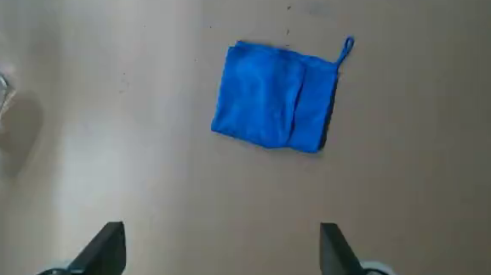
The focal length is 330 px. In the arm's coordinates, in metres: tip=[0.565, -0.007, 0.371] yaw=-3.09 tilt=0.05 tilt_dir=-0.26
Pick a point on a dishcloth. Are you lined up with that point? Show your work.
Dishcloth: pixel (277, 97)
Where the gripper would land: (248, 123)
Offset right in the picture ≈ 0.045 m
Offset up in the picture ≈ 0.040 m
Picture right, in the arm's axes = (cos(yaw), sin(yaw)) = (cos(-3.09), sin(-3.09)) = (-0.999, -0.052)
Picture up, in the arm's axes = (-sin(yaw), cos(yaw)) = (0.052, -0.999)
Move = offset right * picture right + offset up * picture up = 0.045 * (-0.999, -0.052) + 0.040 * (0.052, -0.999) = (-0.043, -0.042) m
Goal = tip + move = (0.565, -0.007) + (-0.043, -0.042) = (0.522, -0.049) m
Length of the move = sqrt((-0.043)^2 + (-0.042)^2) = 0.060 m
Lined up (within 0.02 m)? 0.060 >= 0.02, so no
